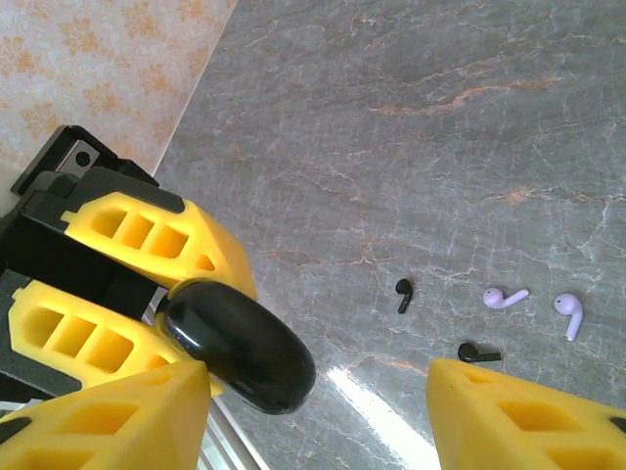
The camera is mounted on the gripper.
Checking the surface at (335, 450) against the case near (241, 343), the farther from the camera turns out to be the surface at (335, 450).
Measured from the camera, the surface at (558, 294) is 0.288 m away.
The 3D distance between the surface at (492, 35) and the case near (241, 343) comes to 0.388 m.
Looking at the surface at (526, 165) and the surface at (509, 408), the one further back is the surface at (526, 165).
A string stretched from the surface at (526, 165) to the surface at (587, 198) would measure 0.052 m.
